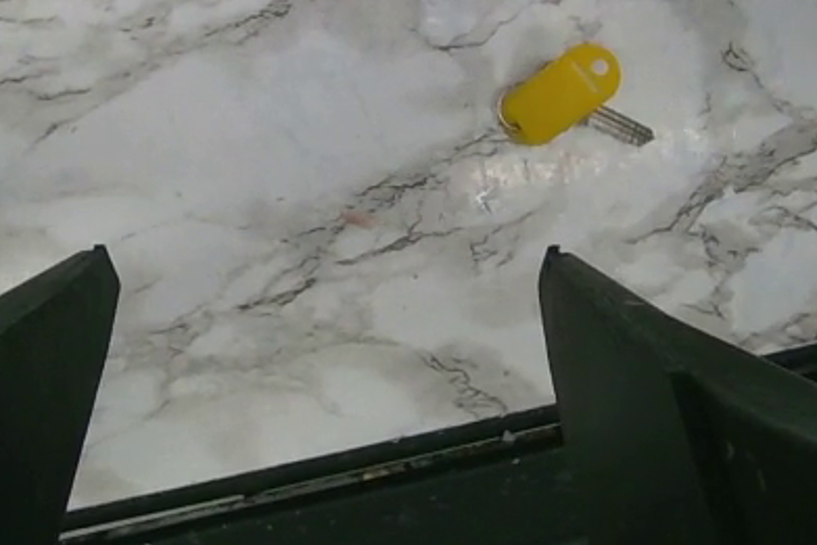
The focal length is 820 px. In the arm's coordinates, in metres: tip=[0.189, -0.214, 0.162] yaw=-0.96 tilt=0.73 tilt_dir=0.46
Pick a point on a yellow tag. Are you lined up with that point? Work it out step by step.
Yellow tag: at (575, 82)
Going straight down, the gripper lands at: (287, 158)
Offset right in the picture ~ 0.098 m
Offset up in the picture ~ 0.028 m
Picture right, in the arm's axes = (cos(yaw), sin(yaw)) = (cos(-0.96), sin(-0.96)) = (0.574, -0.819)
Picture up, in the arm's axes = (-sin(yaw), cos(yaw)) = (0.819, 0.574)
Move = offset right * picture right + offset up * picture up = 0.098 * (0.574, -0.819) + 0.028 * (0.819, 0.574) = (0.079, -0.064) m
Target = tip + move = (0.189, -0.214) + (0.079, -0.064) = (0.268, -0.278) m
Distance to move = sqrt(0.079**2 + (-0.064)**2) = 0.102 m
Lined up (within 0.02 m)? 0.102 >= 0.02, so no
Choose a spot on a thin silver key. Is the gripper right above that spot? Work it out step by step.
Thin silver key: at (602, 120)
Going straight down, the gripper lands at: (287, 158)
Offset right in the picture ~ 0.118 m
Offset up in the picture ~ 0.013 m
Picture right, in the arm's axes = (cos(yaw), sin(yaw)) = (cos(-0.96), sin(-0.96)) = (0.574, -0.819)
Picture up, in the arm's axes = (-sin(yaw), cos(yaw)) = (0.819, 0.574)
Move = offset right * picture right + offset up * picture up = 0.118 * (0.574, -0.819) + 0.013 * (0.819, 0.574) = (0.078, -0.089) m
Target = tip + move = (0.189, -0.214) + (0.078, -0.089) = (0.267, -0.303) m
Distance to move = sqrt(0.078**2 + (-0.089)**2) = 0.118 m
Lined up (within 0.02 m)? 0.118 >= 0.02, so no
